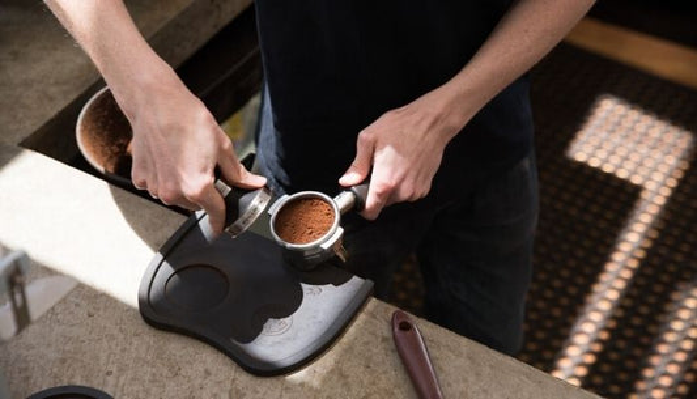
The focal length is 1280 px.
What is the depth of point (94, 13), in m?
1.162
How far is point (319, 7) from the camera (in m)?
1.198
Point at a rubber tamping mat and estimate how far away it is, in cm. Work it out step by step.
Position in the image: (249, 297)
Endpoints: (147, 274), (348, 323)
Span in pixels = √((348 − 147)² + (323 − 274)²) = 207 px
Physical span ≈ 19.0 cm
Distance from the camera = focal length × physical span / span in pixels = 1280 × 19.0 / 207 = 117.5 cm
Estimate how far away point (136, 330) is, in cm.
115.8
